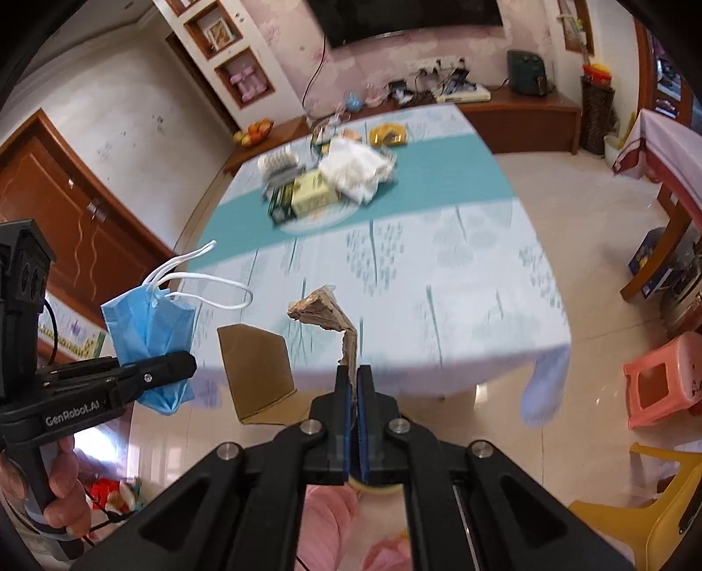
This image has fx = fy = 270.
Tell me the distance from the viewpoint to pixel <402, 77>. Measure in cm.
123.2 centimetres
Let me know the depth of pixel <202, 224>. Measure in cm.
215.5 centimetres
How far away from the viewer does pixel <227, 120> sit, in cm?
251.5 centimetres
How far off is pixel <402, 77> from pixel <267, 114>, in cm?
90.4 centimetres
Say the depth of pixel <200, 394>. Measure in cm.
53.7 centimetres
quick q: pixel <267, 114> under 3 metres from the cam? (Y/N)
Y
